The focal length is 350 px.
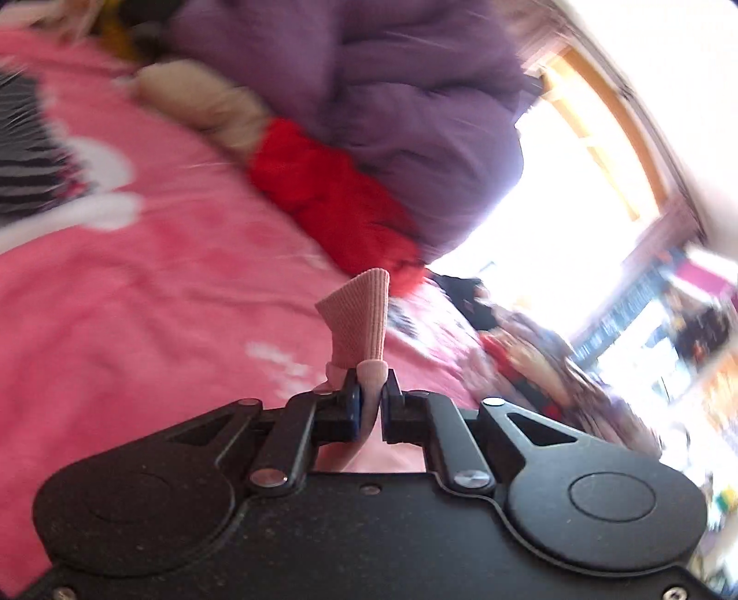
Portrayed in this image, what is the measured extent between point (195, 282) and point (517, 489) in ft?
0.923

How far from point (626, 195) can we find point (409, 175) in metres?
3.515

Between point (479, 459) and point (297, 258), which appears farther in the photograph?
point (297, 258)

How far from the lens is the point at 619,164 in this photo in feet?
8.299

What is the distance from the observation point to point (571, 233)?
3.024 metres

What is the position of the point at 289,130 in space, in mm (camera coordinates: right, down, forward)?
(-129, -264, 490)

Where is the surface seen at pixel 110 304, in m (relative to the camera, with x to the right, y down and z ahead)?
(-0.172, 0.005, 0.179)

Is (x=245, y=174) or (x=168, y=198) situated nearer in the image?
(x=168, y=198)

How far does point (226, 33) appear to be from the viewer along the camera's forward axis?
0.387m

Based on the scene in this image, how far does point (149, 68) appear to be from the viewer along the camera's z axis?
359mm

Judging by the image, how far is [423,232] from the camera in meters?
0.627

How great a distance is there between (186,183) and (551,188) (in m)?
3.466

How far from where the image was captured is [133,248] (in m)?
0.224

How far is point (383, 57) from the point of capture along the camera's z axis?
1.788 feet

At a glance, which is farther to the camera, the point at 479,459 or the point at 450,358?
the point at 450,358

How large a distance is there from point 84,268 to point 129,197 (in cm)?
11.3

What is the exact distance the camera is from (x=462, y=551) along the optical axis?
1.67 inches

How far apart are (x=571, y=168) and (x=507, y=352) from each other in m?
3.225

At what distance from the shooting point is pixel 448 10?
495mm

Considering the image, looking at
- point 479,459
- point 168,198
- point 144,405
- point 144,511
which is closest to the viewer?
point 144,511

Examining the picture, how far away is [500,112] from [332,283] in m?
0.472

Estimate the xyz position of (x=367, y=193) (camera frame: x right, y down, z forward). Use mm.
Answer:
(-6, -183, 587)

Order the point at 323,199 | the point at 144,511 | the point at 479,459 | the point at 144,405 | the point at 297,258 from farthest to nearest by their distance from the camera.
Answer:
the point at 323,199 → the point at 297,258 → the point at 144,405 → the point at 479,459 → the point at 144,511
